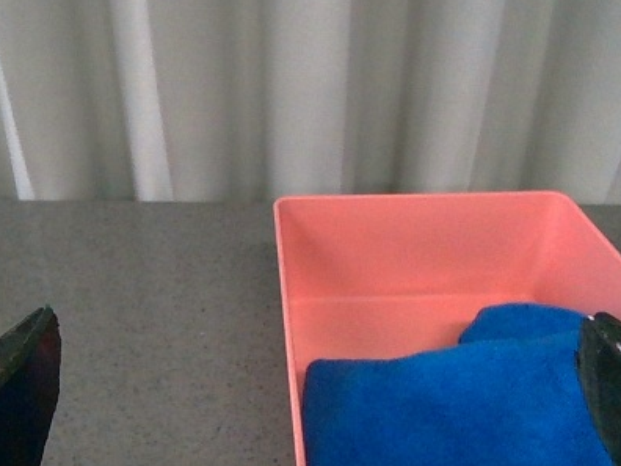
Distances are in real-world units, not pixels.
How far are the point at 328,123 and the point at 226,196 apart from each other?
0.518 feet

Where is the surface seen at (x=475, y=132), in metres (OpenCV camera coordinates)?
(0.169, -0.104, 0.652)

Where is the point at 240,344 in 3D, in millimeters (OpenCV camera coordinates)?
(-58, 91, 519)

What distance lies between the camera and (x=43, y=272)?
0.588 meters

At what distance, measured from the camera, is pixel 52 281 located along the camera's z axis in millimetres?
577

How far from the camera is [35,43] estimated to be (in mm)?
606

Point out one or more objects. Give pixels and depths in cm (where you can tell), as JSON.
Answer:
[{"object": "bin", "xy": [297, 276]}, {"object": "towel", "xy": [460, 449], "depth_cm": 37.4}]

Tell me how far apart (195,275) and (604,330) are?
0.521 m

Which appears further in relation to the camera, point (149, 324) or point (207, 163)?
point (207, 163)

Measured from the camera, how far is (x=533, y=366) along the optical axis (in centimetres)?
37.5

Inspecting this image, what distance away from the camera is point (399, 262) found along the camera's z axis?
1.835 feet

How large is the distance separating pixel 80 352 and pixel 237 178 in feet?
0.968

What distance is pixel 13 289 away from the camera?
1.848 feet

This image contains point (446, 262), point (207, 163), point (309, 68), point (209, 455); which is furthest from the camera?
point (207, 163)

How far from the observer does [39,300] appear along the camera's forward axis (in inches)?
21.73

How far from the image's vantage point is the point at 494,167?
709 millimetres

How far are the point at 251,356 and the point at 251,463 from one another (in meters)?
0.099

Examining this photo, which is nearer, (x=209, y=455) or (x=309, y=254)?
(x=209, y=455)
